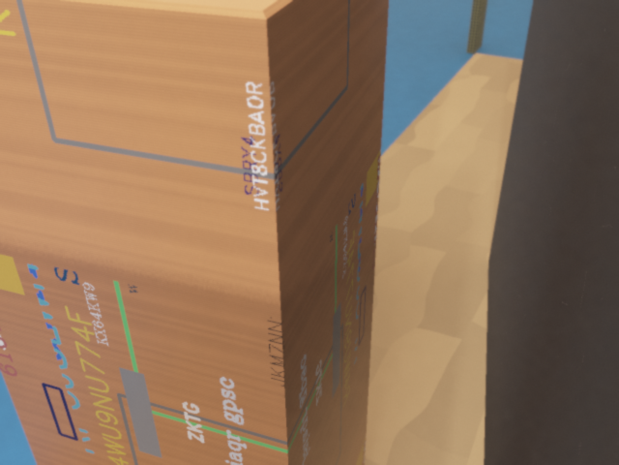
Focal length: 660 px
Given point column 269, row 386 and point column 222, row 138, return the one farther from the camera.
Point column 269, row 386 is the more distant one.
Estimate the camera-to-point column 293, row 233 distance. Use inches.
About 4.2 inches from the camera.
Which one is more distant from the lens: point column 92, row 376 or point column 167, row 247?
It's point column 92, row 376.
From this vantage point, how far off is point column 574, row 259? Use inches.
It's roughly 4.9 inches from the lens.
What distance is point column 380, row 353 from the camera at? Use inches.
Close to 11.6 inches.
